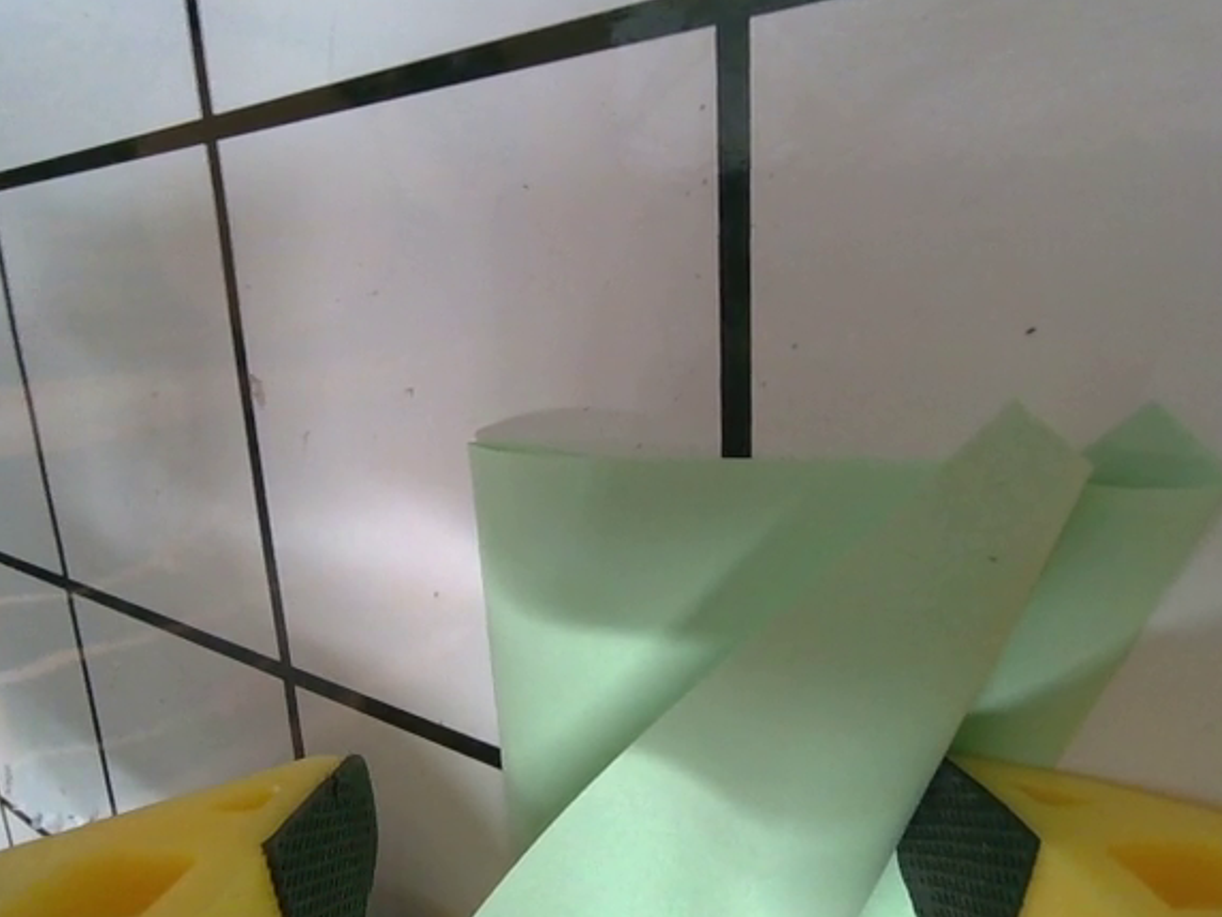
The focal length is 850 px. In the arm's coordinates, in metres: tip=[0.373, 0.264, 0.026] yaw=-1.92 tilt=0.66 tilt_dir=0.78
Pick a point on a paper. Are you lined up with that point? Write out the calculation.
Paper: pixel (746, 653)
Where the gripper would land if lowered straight down: (682, 769)
Gap right in the image ≈ 0.007 m
Gap up in the image ≈ 0.015 m
Image right, in the arm's axes = (cos(yaw), sin(yaw)) = (cos(-1.92), sin(-1.92)) = (-0.342, -0.940)
Image up, in the arm's axes = (-sin(yaw), cos(yaw)) = (0.940, -0.342)
Move = gap right * image right + gap up * image up = 0.007 * (-0.342, -0.940) + 0.015 * (0.940, -0.342) = (0.012, -0.012) m
New position = tip + move = (0.373, 0.264) + (0.012, -0.012) = (0.385, 0.252) m
Length of the move = sqrt(0.012^2 + (-0.012)^2) = 0.017 m
Lined up (within 0.02 m)? 0.017 < 0.02, so yes
